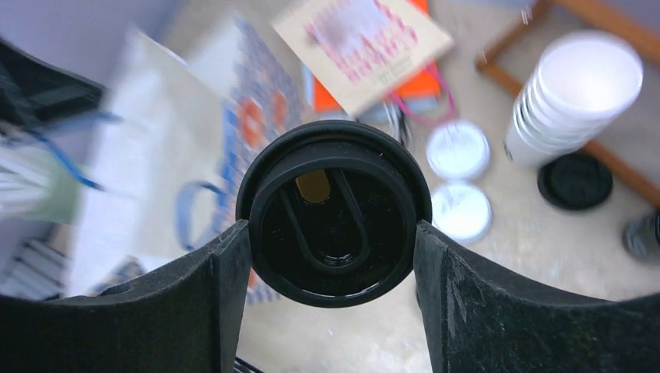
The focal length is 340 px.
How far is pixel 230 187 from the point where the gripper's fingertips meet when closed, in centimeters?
16.0

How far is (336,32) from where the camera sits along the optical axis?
1.979ft

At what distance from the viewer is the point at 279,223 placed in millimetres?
143

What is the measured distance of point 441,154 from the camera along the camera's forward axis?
50.7cm

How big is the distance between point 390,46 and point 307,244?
511mm

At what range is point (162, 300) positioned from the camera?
68 millimetres

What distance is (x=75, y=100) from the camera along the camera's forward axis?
1.022 feet

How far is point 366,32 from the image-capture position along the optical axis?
0.59 m

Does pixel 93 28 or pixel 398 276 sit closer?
pixel 398 276

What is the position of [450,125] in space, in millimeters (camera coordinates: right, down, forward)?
(171, -100, 506)

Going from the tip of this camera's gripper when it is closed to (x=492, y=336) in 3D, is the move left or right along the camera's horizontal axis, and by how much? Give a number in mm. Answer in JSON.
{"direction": "right", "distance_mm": 34}

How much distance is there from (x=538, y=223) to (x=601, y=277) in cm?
10.1

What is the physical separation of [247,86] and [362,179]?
0.23 m

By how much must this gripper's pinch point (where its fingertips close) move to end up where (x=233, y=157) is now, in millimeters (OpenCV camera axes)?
(-88, -46, 145)

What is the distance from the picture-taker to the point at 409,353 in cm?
47.4

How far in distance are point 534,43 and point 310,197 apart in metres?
0.57

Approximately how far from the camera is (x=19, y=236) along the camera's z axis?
65.2 centimetres

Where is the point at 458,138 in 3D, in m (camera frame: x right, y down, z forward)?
(0.181, -0.079, 0.500)

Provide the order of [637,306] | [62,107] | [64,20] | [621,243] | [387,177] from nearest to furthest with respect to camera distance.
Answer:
1. [637,306]
2. [387,177]
3. [62,107]
4. [621,243]
5. [64,20]

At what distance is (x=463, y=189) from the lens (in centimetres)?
49.3

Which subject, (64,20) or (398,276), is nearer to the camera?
(398,276)

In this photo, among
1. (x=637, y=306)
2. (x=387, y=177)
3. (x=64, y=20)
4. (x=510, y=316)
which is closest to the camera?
(x=637, y=306)

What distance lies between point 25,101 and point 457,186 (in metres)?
0.49

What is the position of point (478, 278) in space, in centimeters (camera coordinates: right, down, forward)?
(3.5, 2.1, 8.2)

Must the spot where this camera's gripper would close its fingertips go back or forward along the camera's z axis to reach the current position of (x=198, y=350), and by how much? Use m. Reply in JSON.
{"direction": "back", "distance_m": 0.065}

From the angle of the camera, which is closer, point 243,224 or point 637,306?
point 637,306

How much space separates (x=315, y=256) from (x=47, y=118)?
0.31m
